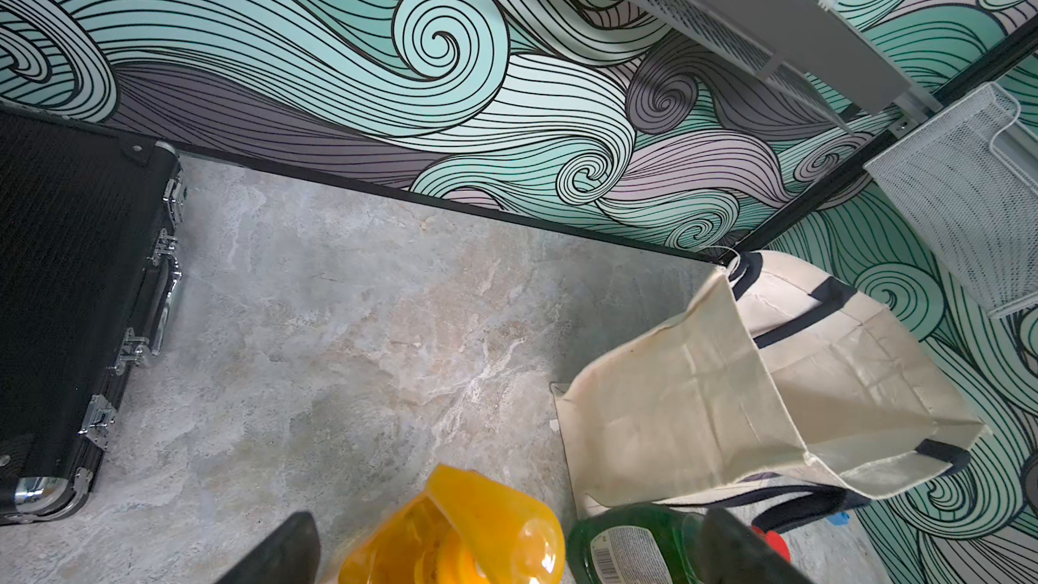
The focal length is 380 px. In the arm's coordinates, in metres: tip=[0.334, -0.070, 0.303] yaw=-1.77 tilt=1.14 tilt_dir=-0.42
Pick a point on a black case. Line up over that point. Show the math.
Black case: at (77, 189)
Spot straight below the gripper: (356, 577)
Offset right in the picture ≈ -0.274 m
Offset up in the picture ≈ 0.237 m
Picture right, in the arm's axes = (cos(yaw), sin(yaw)) = (cos(-1.77), sin(-1.77)) = (-0.198, -0.980)
Picture up, in the arm's axes = (-sin(yaw), cos(yaw)) = (0.980, -0.198)
Move = offset right × picture right + offset up × picture up = -0.274 × (-0.198, -0.980) + 0.237 × (0.980, -0.198) = (0.287, 0.222) m
Goal = tip + move = (0.334, -0.070) + (0.287, 0.222) = (0.621, 0.152) m
Length of the move = √(0.287² + 0.222²) = 0.363 m
Lined up before moving (within 0.02 m)? 0.363 ≥ 0.02, so no
